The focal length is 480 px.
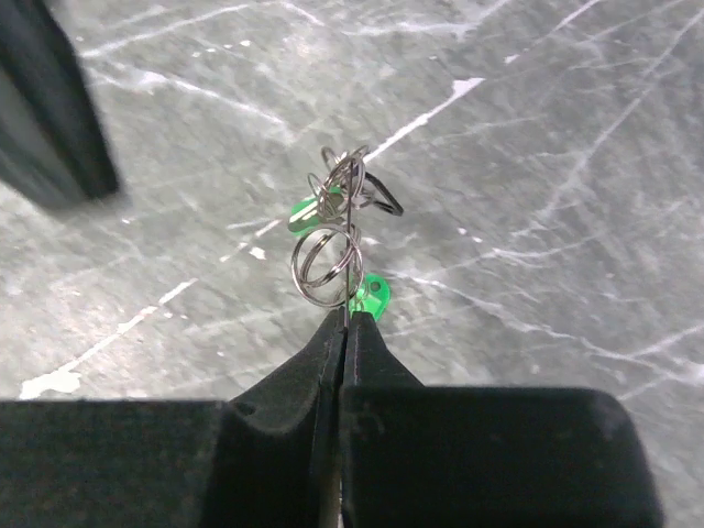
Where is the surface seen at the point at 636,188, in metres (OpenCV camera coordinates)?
(0.182, -0.048, 0.296)

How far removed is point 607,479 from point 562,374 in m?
0.28

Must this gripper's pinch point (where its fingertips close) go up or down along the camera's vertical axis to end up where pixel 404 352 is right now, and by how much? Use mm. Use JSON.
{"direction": "down", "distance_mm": 34}

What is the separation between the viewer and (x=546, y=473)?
0.03m

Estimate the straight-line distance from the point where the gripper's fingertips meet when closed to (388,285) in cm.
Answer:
13.3

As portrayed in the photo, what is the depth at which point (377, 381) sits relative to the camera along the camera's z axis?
8.8cm

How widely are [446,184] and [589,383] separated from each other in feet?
0.49

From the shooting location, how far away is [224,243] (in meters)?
0.28

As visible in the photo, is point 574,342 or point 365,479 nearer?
point 365,479

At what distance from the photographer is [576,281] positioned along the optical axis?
28.8 cm

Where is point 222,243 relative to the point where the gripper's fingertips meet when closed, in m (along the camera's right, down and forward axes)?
(-0.074, -0.030, 0.128)

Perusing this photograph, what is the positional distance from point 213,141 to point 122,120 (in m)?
0.05

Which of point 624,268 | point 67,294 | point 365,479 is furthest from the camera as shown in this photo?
point 624,268

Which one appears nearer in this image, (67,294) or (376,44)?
(67,294)

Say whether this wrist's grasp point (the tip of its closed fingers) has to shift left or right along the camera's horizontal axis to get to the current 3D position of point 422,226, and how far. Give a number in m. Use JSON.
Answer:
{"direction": "right", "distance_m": 0.043}

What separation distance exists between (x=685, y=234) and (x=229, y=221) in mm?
285

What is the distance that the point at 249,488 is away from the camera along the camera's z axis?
0.04 metres

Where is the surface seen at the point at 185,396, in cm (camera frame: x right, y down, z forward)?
(-9.2, 7.4, 26.9)

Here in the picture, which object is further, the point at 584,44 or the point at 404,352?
the point at 584,44

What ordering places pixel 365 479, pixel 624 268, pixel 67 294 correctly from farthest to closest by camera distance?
pixel 624 268 > pixel 67 294 > pixel 365 479

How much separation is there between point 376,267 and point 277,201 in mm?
70

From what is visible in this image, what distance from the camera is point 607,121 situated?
299 mm

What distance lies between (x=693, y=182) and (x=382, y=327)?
0.736ft

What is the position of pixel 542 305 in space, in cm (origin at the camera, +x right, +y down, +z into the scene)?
(11.6, 2.5, 28.5)

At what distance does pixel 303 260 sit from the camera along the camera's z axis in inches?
10.99

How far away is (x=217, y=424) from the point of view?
3.4cm

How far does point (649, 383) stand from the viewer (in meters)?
0.28
